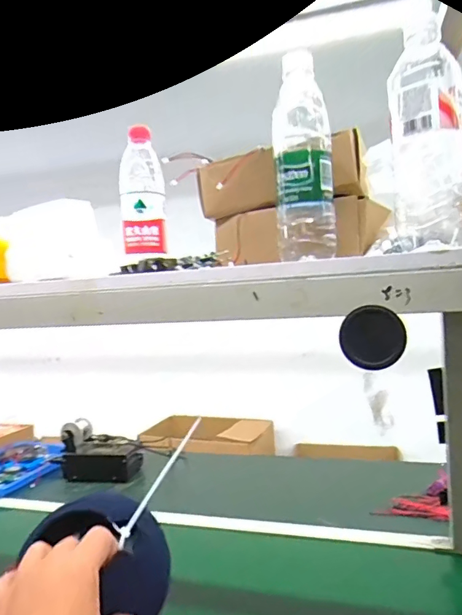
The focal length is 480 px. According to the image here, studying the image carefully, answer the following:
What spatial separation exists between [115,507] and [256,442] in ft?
7.13

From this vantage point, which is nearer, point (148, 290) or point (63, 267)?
point (148, 290)

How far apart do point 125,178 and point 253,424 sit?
196.5 cm

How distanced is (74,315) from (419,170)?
1.362 ft

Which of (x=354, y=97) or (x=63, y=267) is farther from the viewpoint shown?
(x=354, y=97)

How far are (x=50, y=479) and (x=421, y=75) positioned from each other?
1.26 metres

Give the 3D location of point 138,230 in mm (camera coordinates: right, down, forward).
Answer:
(-136, -113, 701)

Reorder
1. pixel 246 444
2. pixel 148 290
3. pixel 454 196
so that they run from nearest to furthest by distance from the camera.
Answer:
pixel 454 196 < pixel 148 290 < pixel 246 444

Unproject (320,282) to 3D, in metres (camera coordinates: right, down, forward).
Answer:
(0.091, -0.025, 0.486)

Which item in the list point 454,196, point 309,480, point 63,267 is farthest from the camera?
point 309,480

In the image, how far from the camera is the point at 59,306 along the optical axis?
56.0 cm

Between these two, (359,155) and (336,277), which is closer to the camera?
(336,277)

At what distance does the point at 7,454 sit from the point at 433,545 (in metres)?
1.15

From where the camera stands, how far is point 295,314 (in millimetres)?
495

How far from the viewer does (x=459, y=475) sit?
0.85 meters

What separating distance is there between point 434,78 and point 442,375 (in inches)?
22.84

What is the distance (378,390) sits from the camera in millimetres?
2624

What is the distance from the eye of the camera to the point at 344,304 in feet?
1.58

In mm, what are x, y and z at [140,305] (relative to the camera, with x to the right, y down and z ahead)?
(-105, -2, 550)

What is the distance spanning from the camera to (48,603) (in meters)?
0.31

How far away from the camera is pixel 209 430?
2483mm

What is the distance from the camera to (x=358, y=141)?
57.4cm

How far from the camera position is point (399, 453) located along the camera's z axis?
2516 mm
